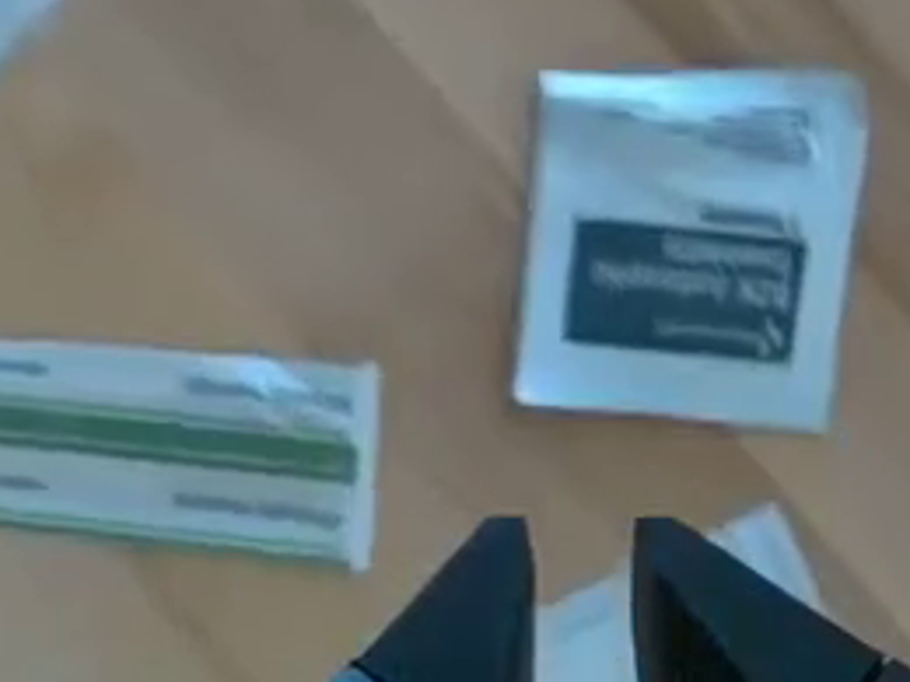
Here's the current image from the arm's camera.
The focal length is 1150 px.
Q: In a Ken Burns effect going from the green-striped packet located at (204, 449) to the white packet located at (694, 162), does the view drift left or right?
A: right
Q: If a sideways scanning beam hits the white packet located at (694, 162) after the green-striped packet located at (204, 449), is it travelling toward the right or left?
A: right
